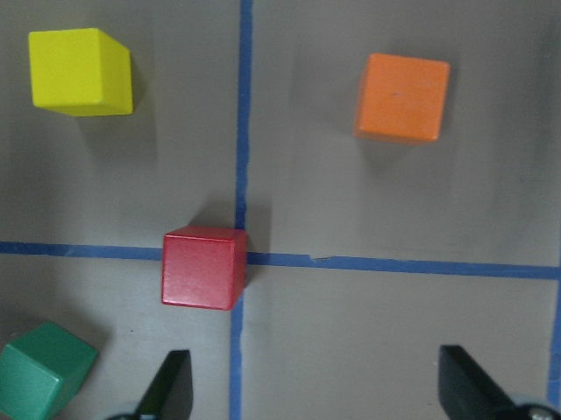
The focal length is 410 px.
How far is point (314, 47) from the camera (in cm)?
30.2
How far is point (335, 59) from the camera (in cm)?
30.1
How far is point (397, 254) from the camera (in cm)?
31.1
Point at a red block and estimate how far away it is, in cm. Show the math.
Location: (203, 258)
Opposite edges: (162, 265), (245, 270)
Size in the image = √((245 − 162)² + (270 − 265)²) = 83 px
Physical size ≈ 6.0 cm
Depth = focal length × physical size ÷ size in the image = 410 × 6.0 ÷ 83 = 29.6 cm
